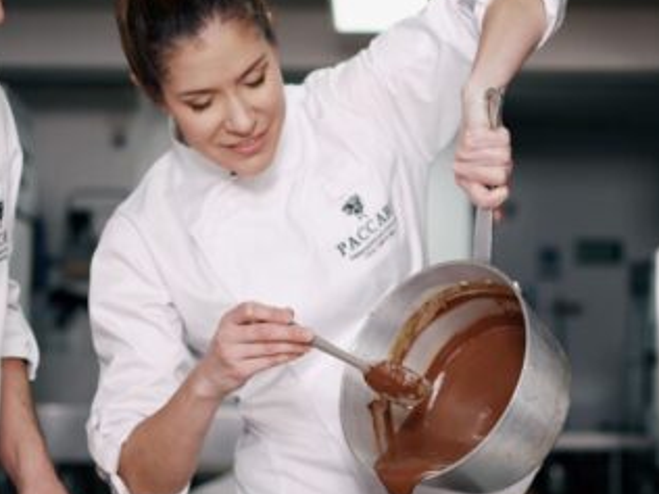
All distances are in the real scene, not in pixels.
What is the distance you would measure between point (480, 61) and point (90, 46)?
5609 millimetres

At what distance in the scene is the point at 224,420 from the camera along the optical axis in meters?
6.21

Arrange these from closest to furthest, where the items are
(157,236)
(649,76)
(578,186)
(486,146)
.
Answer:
(486,146), (157,236), (649,76), (578,186)

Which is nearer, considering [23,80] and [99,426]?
[99,426]

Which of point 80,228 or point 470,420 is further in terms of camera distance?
point 80,228

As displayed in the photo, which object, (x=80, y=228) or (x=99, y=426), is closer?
(x=99, y=426)

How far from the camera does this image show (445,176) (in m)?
8.88

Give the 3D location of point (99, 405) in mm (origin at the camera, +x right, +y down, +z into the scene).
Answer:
(-298, 206, 2070)

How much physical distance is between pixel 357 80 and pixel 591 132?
705 cm

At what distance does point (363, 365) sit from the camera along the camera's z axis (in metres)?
1.83

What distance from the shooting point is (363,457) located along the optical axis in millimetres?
1951

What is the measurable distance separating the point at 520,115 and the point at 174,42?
700cm

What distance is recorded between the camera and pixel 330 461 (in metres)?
2.13

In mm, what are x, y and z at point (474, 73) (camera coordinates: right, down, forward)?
(184, -219, 1996)

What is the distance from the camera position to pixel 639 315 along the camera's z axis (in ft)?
24.0

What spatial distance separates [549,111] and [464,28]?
6.53 metres

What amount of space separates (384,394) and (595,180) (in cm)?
739

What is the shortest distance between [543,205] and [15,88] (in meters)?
3.03

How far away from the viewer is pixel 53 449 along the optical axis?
632cm

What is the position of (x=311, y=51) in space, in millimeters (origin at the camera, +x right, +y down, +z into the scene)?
(-79, -897, 7268)

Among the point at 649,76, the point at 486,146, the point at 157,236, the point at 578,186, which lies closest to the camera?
the point at 486,146

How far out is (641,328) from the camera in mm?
7090

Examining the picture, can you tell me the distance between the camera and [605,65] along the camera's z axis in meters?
7.13
